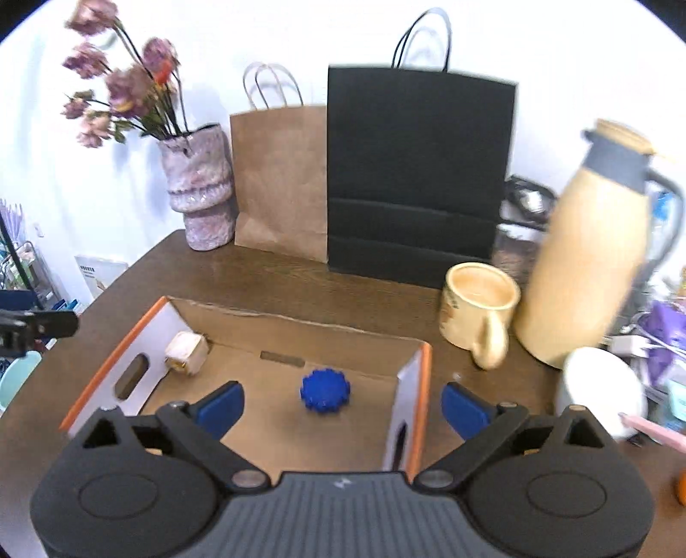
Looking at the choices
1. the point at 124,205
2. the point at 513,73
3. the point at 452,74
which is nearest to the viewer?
the point at 452,74

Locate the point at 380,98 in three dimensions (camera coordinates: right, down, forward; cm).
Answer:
(4.8, -27.4, 34.8)

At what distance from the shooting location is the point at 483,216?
0.398m

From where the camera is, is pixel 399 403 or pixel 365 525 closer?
pixel 365 525

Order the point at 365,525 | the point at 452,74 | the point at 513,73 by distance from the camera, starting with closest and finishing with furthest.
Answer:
the point at 365,525, the point at 452,74, the point at 513,73

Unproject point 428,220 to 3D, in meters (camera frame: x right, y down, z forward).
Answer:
(0.120, -0.126, 0.431)

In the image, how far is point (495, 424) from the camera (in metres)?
0.077

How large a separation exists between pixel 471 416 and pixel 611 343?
41.6 centimetres

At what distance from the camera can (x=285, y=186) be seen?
505 mm

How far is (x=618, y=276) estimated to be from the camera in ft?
0.839

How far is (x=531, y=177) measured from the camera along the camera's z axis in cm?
43.3

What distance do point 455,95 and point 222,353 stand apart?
44.3cm

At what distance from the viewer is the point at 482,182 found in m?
0.370

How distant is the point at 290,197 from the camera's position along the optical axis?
51.2 cm

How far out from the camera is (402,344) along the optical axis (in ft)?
1.047

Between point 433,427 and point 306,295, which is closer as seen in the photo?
point 433,427

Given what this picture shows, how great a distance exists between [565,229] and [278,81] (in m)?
0.502

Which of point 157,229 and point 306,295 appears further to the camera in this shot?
point 157,229

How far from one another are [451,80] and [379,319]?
33.8cm

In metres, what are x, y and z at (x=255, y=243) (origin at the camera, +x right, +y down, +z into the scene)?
(-0.171, -0.127, 0.587)

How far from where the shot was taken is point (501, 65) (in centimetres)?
33.2

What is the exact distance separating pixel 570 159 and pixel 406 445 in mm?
503

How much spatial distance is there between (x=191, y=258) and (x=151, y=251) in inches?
5.32
